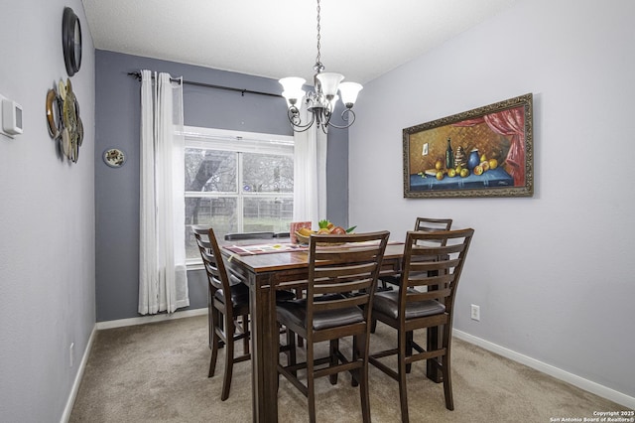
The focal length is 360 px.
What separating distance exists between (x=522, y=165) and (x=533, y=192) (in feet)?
0.66

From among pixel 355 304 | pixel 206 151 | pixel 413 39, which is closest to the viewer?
pixel 355 304

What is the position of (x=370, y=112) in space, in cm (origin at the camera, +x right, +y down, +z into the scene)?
(61, -114, 411)

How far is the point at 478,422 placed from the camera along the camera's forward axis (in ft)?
6.02

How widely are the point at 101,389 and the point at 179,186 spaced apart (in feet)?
6.18

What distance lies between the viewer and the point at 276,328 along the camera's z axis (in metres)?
1.74

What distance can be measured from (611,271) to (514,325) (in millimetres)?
771

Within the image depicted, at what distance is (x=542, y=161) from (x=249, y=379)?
2.43 meters

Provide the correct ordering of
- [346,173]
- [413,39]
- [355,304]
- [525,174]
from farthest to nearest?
1. [346,173]
2. [413,39]
3. [525,174]
4. [355,304]

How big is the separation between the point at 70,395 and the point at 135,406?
354 millimetres

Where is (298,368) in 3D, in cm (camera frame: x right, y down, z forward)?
(-11, 86, 194)

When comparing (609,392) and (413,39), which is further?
(413,39)

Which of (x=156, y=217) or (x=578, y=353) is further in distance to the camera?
(x=156, y=217)

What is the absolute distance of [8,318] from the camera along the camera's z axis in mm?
1123

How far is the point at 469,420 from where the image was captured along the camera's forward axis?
1849 mm

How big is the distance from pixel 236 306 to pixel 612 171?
2.33m

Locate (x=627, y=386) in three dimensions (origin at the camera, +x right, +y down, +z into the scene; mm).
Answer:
(1733, 979, 1984)

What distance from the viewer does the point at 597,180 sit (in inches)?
83.6

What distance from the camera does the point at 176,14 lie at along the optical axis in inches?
106

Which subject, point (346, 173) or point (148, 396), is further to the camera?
point (346, 173)

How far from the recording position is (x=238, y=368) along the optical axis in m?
2.43

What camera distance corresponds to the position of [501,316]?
270cm

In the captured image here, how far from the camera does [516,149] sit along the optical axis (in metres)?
2.55
